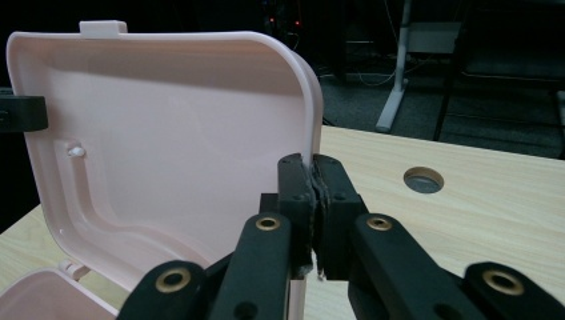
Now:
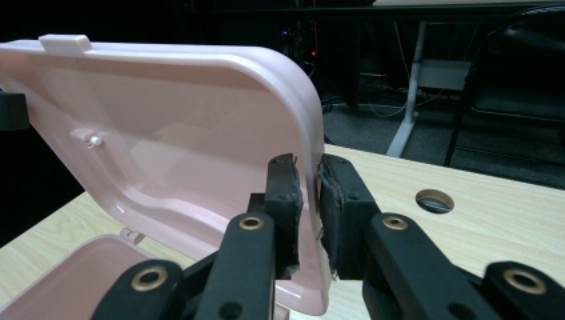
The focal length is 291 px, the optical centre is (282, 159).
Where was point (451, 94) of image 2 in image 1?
[440, 57]
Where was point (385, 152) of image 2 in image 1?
[376, 123]
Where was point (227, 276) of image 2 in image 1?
on the gripper
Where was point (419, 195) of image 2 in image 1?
[407, 174]
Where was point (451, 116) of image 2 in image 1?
[441, 81]
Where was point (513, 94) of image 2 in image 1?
[504, 54]
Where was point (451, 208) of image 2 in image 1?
[440, 186]
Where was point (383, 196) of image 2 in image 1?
[370, 178]
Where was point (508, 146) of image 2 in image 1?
[499, 108]
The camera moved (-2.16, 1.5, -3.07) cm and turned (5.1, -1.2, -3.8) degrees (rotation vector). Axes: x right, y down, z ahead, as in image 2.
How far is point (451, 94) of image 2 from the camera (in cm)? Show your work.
In image 1: (440, 57)
Lens distortion: small
With the camera's turn undone = (440, 57) rotated by (-5.1, 1.2, 3.8) degrees = (449, 95)
Disparity in x = 449 - 451 = -2 px, too small to triangulate
Depth: about 183.4 cm
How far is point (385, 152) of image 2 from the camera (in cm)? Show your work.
In image 1: (376, 123)
Lens distortion: small
With the camera's turn undone = (376, 123) rotated by (-5.1, 1.2, 3.8) degrees = (384, 155)
Disparity in y = 155 - 152 = 3 px, too small to triangulate
Depth: about 155.2 cm
